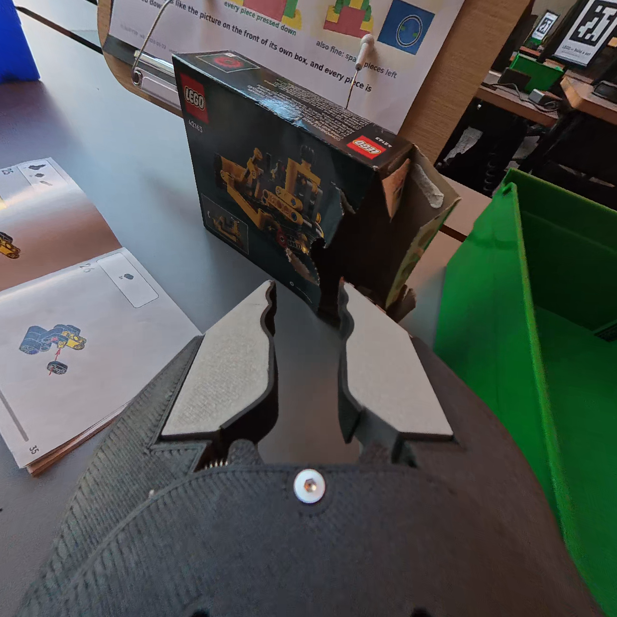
Q1. Can you tell how far point (371, 104) is from the camera?
Options: 203 mm | 97 mm
A1. 203 mm

Q2. Can you tell how far the green bin at pixel (521, 334) is from the camera?
Options: 183 mm | 118 mm | 75 mm
A2. 118 mm

Q3. Can you tell how far the open booklet at pixel (83, 334) is from the camera?
Options: 20 mm | 161 mm | 81 mm | 40 mm
A3. 161 mm

Q4. Can you tell how far point (505, 608) is from the camera?
Options: 37 mm | 59 mm
A4. 37 mm

Q5. Can you tell how far point (237, 364) is from the camera?
Options: 30 mm | 82 mm | 49 mm
A5. 82 mm

Q6. Can you tell how far point (40, 516) is from the camera?
Options: 116 mm | 251 mm
A6. 116 mm

Q7. How much greater is the camera distance to point (481, 132) than to point (121, 212)?
Options: 3359 mm | 2039 mm | 1238 mm | 5534 mm
A7. 1238 mm

